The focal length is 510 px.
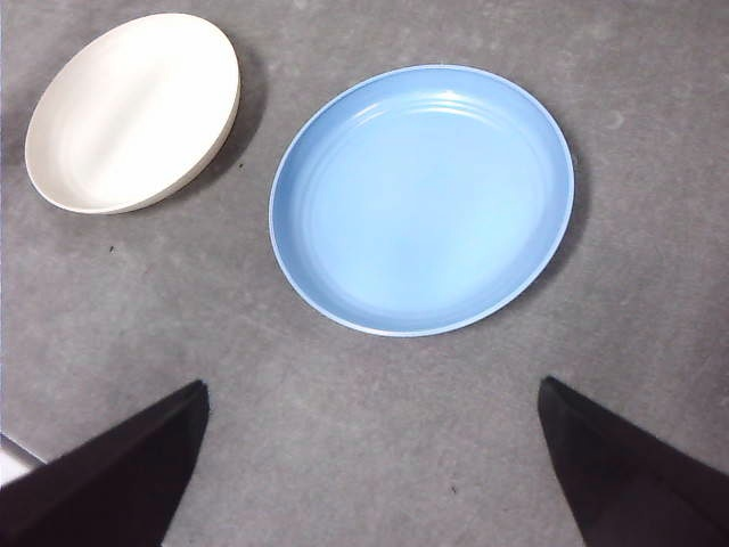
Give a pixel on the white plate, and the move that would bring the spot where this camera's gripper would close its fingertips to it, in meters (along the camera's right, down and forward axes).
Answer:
(132, 111), offset (-0.211, -0.170, 0.328)

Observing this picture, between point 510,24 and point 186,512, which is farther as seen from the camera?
point 510,24

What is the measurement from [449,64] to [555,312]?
0.21 m

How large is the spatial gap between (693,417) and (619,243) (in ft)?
0.35

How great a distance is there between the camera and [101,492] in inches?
3.24

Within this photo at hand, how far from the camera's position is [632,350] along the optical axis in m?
0.29

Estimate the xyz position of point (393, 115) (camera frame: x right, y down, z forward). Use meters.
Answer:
(0.015, -0.116, 0.382)

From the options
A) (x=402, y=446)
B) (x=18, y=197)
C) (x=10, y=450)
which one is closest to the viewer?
(x=402, y=446)

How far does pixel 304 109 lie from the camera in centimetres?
41.6

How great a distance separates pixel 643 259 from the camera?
310 millimetres

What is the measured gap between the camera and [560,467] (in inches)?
4.33

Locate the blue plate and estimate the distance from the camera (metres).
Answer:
(423, 196), 0.355 metres

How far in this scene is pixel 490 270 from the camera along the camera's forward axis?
1.057ft

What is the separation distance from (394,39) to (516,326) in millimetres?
258

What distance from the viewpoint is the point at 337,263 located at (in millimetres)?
349

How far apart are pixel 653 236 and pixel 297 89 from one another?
11.38 inches

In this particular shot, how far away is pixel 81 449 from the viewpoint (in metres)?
0.09

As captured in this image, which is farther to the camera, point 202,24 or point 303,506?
point 202,24

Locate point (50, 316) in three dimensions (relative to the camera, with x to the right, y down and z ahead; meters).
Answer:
(-0.249, 0.034, 0.399)
